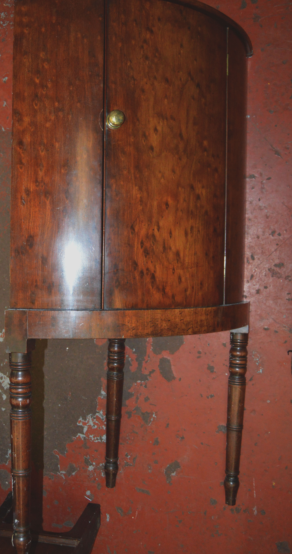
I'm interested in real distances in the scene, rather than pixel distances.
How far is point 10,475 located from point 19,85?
139cm

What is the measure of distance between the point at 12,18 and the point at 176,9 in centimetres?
87

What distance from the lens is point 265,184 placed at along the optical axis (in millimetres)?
1269

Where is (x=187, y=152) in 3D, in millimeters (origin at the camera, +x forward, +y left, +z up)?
(824, -94, 285)

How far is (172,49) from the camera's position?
815 millimetres

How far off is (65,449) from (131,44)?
1.33m

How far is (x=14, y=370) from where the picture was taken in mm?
800

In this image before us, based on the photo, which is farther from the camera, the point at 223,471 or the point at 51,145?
the point at 223,471

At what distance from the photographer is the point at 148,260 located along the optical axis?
786 millimetres

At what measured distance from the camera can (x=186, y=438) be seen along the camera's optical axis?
4.32 feet

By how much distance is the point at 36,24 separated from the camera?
0.78 metres

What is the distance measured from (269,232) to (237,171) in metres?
0.38

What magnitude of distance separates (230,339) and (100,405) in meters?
0.56

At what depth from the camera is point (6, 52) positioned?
137cm

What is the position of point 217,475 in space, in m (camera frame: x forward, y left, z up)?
(1.30, -0.26, -0.71)

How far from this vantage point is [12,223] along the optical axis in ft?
2.53

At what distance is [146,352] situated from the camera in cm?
134

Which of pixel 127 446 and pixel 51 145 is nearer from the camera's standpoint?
pixel 51 145

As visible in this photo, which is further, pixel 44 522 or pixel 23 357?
pixel 44 522

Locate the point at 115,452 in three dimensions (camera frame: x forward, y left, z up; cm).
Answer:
(130, 11, -63)

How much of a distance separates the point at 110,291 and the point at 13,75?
0.52m
